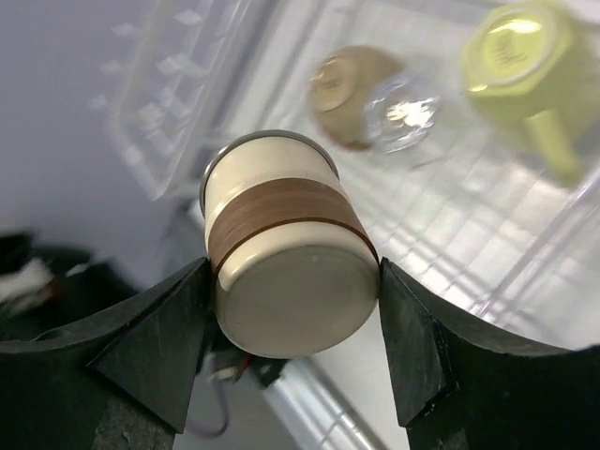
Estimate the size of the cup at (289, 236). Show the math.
Real size ≈ 10.1 cm
Endpoints: (273, 130), (307, 356)
Size in the image = √((307 − 273)² + (356 − 130)²) = 229 px
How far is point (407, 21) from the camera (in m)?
0.447
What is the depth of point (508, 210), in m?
0.357
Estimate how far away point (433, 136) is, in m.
0.413
